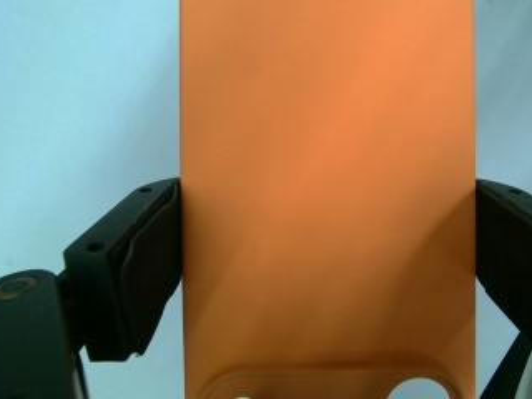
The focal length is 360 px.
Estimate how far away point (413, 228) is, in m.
0.085
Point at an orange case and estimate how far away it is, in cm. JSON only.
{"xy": [328, 82], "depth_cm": 8.4}
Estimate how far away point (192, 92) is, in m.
0.084
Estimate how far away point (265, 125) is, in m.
0.083
